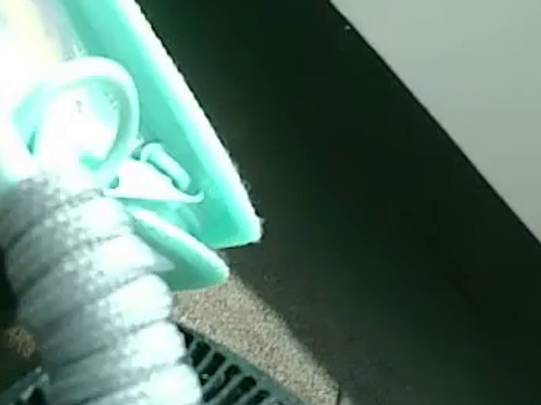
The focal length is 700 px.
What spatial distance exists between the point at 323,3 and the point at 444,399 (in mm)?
240

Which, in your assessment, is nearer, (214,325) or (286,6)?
(214,325)

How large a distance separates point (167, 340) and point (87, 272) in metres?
0.015

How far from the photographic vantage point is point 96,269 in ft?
0.306

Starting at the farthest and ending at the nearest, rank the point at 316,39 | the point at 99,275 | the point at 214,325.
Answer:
the point at 316,39 → the point at 214,325 → the point at 99,275

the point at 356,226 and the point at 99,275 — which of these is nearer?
the point at 99,275

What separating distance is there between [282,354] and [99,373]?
24.0cm

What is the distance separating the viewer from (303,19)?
423 millimetres

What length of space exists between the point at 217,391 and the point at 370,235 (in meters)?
0.275

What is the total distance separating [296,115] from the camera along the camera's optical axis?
39.0 cm

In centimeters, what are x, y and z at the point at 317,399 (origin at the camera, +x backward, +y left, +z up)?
(-32.3, -2.2, -9.1)

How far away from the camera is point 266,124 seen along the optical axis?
378mm

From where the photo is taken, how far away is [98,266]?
0.307ft

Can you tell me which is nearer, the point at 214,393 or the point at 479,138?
the point at 214,393

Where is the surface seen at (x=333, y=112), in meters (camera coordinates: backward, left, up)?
(-0.403, -0.035, 0.051)

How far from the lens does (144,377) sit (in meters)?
0.093

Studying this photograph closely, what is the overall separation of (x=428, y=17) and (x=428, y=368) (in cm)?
19.3

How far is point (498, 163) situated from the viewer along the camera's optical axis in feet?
1.389

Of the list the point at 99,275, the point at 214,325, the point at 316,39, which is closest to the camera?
the point at 99,275

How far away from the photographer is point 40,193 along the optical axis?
9.5 cm

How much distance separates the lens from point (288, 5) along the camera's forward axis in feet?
1.387

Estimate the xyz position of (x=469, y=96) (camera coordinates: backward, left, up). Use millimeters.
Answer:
(-413, -113, 60)
